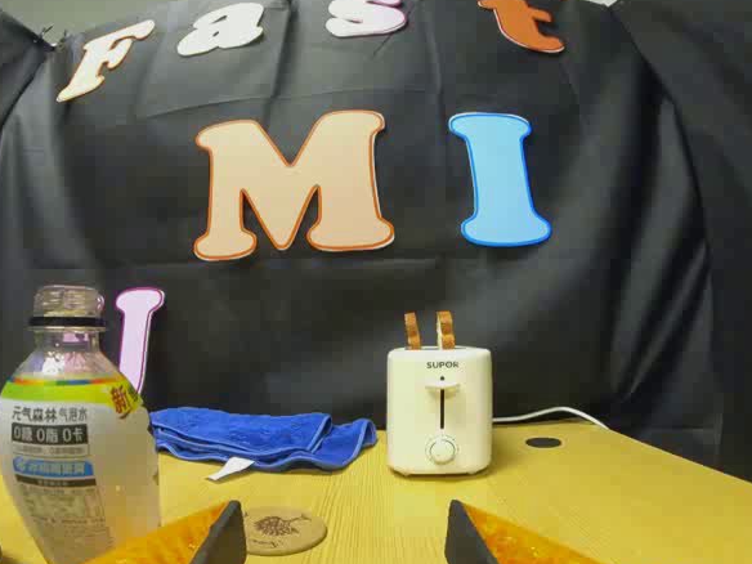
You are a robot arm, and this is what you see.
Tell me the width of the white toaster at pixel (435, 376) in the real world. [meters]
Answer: 0.123 meters
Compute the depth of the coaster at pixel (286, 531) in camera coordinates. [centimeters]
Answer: 33.3 centimeters
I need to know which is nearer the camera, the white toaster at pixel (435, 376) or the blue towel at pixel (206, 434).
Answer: the white toaster
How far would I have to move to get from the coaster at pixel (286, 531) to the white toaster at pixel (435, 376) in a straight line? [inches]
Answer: 9.7 inches
